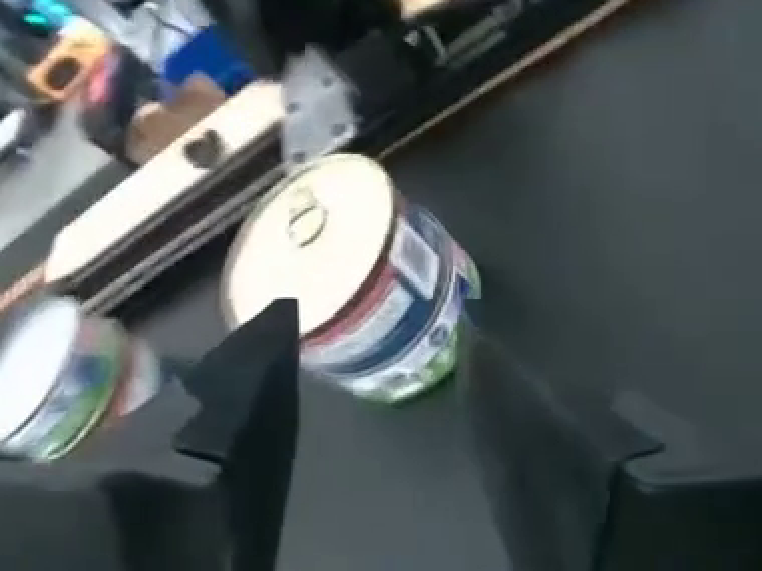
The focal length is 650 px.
1. If the two objects switched spots, which would shift left in the camera's view, the pull-tab at pixel (305, 223) or the can lid at pixel (29, 363)?
[a] the can lid [b] the pull-tab
[b]
2. If you cut out the can lid at pixel (29, 363) and the pull-tab at pixel (305, 223) and pasted them in a row reversing their left-to-right order, which would be leftmost, the can lid at pixel (29, 363) or the pull-tab at pixel (305, 223)?
[a] the pull-tab [b] the can lid
[a]
